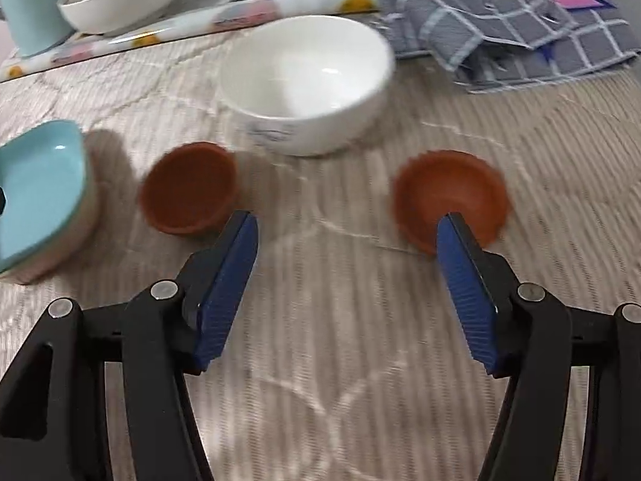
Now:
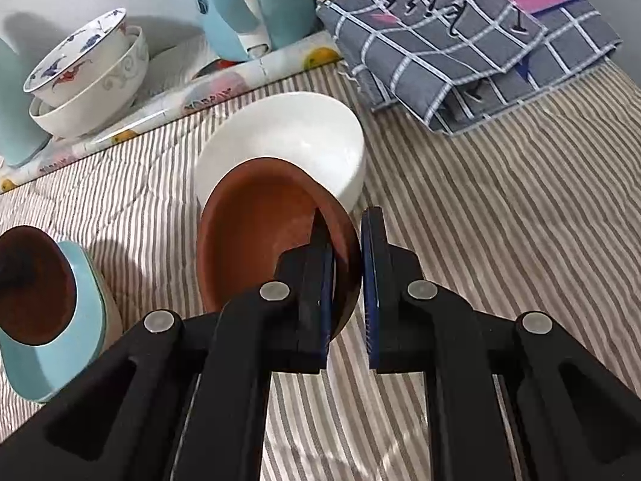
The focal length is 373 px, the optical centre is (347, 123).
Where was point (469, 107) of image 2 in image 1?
[491, 72]
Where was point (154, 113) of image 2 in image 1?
[183, 23]
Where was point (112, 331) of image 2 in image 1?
[84, 214]
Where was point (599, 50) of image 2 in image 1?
[621, 54]
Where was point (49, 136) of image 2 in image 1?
[71, 32]
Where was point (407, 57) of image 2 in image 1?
[443, 8]
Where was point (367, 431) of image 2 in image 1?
[332, 364]
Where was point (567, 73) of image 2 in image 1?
[588, 67]
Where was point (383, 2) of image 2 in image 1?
out of view
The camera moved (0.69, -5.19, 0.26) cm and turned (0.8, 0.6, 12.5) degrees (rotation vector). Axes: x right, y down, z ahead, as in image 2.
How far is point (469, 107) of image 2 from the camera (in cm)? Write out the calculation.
Match in image 1: (491, 72)
Lens distortion: too large to triangulate
Depth ≈ 30.4 cm
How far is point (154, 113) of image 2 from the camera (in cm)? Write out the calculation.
Match in image 1: (183, 23)
Lens distortion: too large to triangulate
Depth ≈ 37.5 cm
